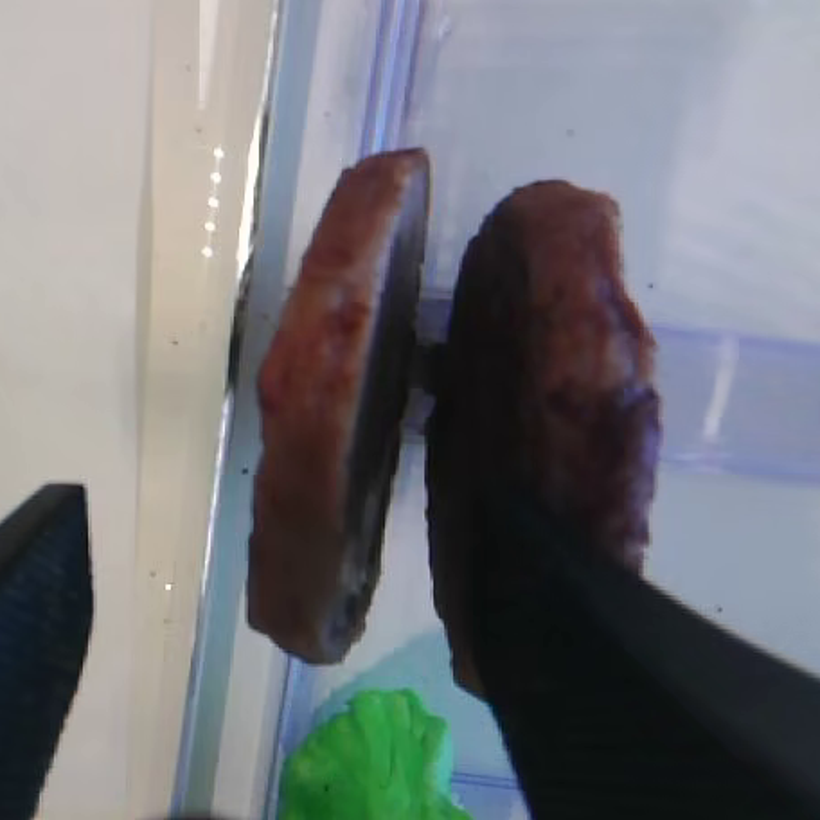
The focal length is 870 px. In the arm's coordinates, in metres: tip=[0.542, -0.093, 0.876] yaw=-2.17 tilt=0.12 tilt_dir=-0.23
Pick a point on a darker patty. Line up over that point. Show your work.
Darker patty: at (549, 405)
Spot straight below the gripper: (280, 541)
Gap right in the image ≈ 0.036 m
Gap up in the image ≈ 0.021 m
Image right, in the arm's axes = (cos(yaw), sin(yaw)) = (cos(-2.17), sin(-2.17)) = (-0.564, -0.826)
Image up, in the arm's axes = (-sin(yaw), cos(yaw)) = (0.826, -0.564)
Move = gap right * image right + gap up * image up = 0.036 * (-0.564, -0.826) + 0.021 * (0.826, -0.564) = (-0.003, -0.042) m
New position = tip + move = (0.542, -0.093) + (-0.003, -0.042) = (0.539, -0.135) m
Length of the move = sqrt((-0.003)^2 + (-0.042)^2) = 0.042 m
Already lined up (within 0.02 m)? 0.042 >= 0.02, so no
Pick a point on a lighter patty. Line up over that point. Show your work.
Lighter patty: at (326, 463)
Spot straight below the gripper: (280, 541)
Gap right in the image ≈ 0.006 m
Gap up in the image ≈ 0.014 m
Image right, in the arm's axes = (cos(yaw), sin(yaw)) = (cos(-2.17), sin(-2.17)) = (-0.564, -0.826)
Image up, in the arm's axes = (-sin(yaw), cos(yaw)) = (0.826, -0.564)
Move = gap right * image right + gap up * image up = 0.006 * (-0.564, -0.826) + 0.014 * (0.826, -0.564) = (0.008, -0.013) m
New position = tip + move = (0.542, -0.093) + (0.008, -0.013) = (0.550, -0.106) m
Length of the move = sqrt(0.008^2 + (-0.013)^2) = 0.015 m
Already lined up (within 0.02 m)? 0.015 < 0.02, so yes
